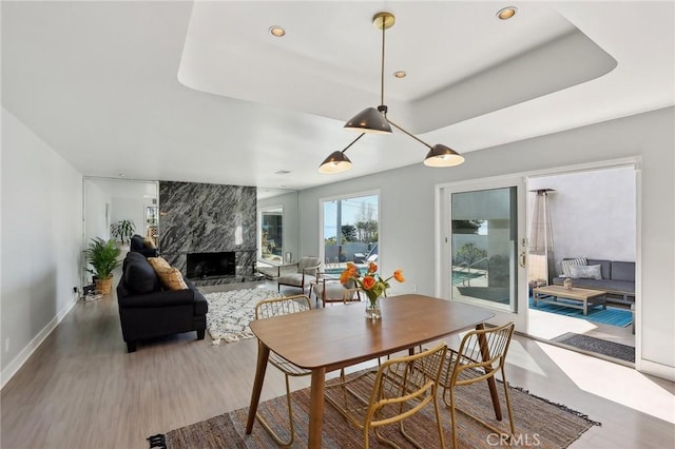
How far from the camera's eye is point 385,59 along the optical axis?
8.14 ft

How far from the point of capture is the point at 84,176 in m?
6.25

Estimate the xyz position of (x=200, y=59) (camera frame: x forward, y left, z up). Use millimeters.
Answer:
(2307, 998, 1206)

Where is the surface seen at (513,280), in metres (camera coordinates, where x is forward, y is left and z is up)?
(4.06, -2.26, -0.73)

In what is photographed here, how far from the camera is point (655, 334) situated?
2.84 meters

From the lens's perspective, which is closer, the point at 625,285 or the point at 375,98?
the point at 375,98

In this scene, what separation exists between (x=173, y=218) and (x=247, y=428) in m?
6.28

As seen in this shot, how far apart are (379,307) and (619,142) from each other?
2.92 meters

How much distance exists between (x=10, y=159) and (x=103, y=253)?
3526 mm

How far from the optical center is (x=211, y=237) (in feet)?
25.2

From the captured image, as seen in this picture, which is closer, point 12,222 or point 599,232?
point 12,222

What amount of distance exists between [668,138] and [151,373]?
5117mm

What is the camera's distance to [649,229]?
2.88 metres

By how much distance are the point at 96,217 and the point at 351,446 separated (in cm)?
719

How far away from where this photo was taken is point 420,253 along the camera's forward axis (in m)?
5.12

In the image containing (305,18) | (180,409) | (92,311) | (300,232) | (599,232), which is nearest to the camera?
(305,18)

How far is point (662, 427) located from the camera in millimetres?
2160

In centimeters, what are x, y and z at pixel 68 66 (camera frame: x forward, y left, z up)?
(204, 174, 102)

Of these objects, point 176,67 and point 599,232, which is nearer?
point 176,67

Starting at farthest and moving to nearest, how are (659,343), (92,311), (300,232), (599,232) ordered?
(300,232) → (599,232) → (92,311) → (659,343)

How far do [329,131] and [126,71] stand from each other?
189 cm

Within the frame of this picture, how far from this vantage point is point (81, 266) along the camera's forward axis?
20.2ft

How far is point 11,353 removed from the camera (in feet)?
9.39
